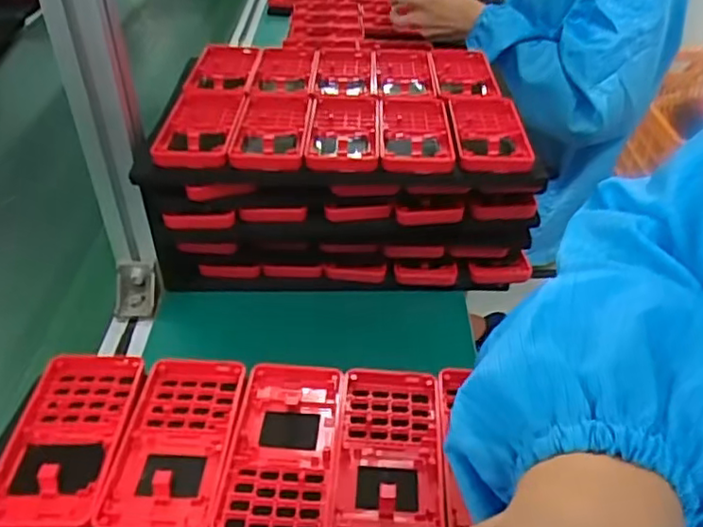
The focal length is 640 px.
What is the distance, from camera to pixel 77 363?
430mm

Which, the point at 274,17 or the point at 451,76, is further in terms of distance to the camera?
the point at 274,17

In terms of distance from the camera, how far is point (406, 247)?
0.609 metres

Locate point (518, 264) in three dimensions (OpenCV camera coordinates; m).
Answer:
(0.165, 0.001, 0.628)

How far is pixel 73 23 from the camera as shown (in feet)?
1.567

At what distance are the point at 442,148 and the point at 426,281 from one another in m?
0.139

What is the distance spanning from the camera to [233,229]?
575mm

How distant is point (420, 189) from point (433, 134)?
62 millimetres

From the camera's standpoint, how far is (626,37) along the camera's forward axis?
0.806 m

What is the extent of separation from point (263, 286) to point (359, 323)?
10.9 centimetres

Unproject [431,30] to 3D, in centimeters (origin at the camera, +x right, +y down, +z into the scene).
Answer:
(12.0, -34.9, 95.5)

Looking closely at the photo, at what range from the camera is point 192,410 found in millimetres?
407

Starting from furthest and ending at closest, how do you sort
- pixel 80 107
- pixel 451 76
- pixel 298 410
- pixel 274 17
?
1. pixel 274 17
2. pixel 451 76
3. pixel 80 107
4. pixel 298 410

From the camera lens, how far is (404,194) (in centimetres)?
54.8

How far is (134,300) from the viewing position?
2.015ft

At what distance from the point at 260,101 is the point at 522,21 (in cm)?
48.0

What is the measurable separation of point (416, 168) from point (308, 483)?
270 millimetres

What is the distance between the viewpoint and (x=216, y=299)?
2.111ft

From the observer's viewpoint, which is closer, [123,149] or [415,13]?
[123,149]

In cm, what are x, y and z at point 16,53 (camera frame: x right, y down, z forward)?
(-61.6, -38.7, 118.3)

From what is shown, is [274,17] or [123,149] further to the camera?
[274,17]

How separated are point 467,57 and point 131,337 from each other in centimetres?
46.2

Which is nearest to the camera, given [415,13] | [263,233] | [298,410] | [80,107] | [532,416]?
[532,416]
